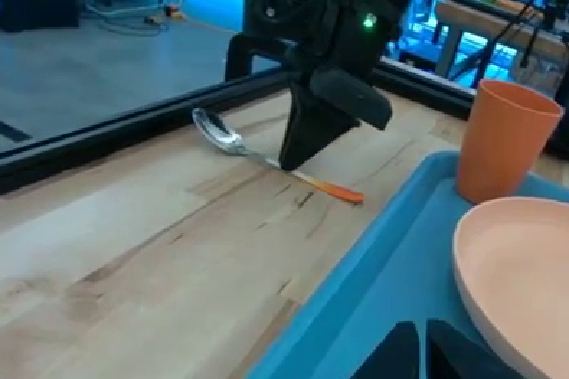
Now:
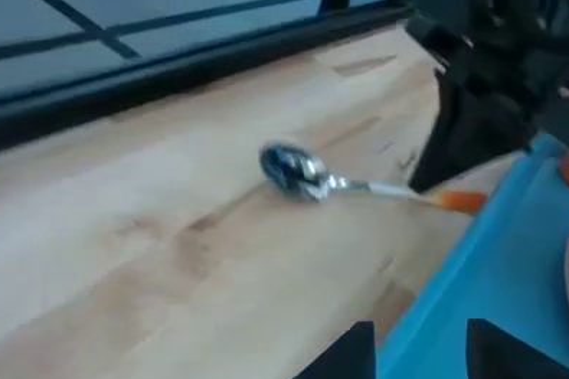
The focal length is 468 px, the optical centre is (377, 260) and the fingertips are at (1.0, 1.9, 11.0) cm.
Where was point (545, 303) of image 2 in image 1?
[444, 308]
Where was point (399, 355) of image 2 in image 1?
[278, 365]
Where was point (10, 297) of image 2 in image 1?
out of view
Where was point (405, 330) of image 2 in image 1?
[287, 341]
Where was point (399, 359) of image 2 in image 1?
[278, 369]
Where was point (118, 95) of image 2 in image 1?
[9, 174]
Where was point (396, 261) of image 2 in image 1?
[295, 280]
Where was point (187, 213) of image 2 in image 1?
[81, 268]
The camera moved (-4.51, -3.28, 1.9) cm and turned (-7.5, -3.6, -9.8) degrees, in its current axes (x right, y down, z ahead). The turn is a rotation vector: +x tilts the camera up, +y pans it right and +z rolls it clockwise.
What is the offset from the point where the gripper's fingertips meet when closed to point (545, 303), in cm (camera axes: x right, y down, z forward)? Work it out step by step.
Match in image 1: (444, 308)
Lens distortion: small
With the camera's turn undone = (444, 308) rotated by (7.5, 3.6, 9.8) degrees = (470, 260)
Disparity in x = 470 - 545 = -75 px
Pixels from centre = 470 - 377 = 93 px
Depth = (focal length * move right - pixels from centre * move ahead) / disparity = (468 * (-4.51) - 93 * 1.9) / (-75) = (-2110.68 - 176.7) / (-75) = -2287.38 / (-75) = 30.5 cm
Right of the camera = (x - centre x) * depth / focal length = (545 - 377) * 30.5 / 468 = 10.9 cm
Down from the camera = (y - centre y) * depth / focal length = (303 - 260) * 30.5 / 468 = 2.8 cm
From the fingertips = (right, down, depth) - fingertips = (10.9, 2.8, 30.5) - (1.0, 1.9, 11.0) = (9.9, 0.9, 19.5) cm
If I closed now, would that point be between the fingertips? no
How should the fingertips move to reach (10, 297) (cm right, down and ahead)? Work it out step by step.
Match in image 1: out of view, so can't triangulate
Estimated depth ~ 19.2 cm
Right of the camera ~ -15.3 cm
Down from the camera ~ 1.6 cm
From the fingertips = (right, down, depth) - fingertips = (-15.3, 1.6, 19.2) - (1.0, 1.9, 11.0) = (-16.3, -0.3, 8.2) cm
If I closed now, would that point be between the fingertips? no
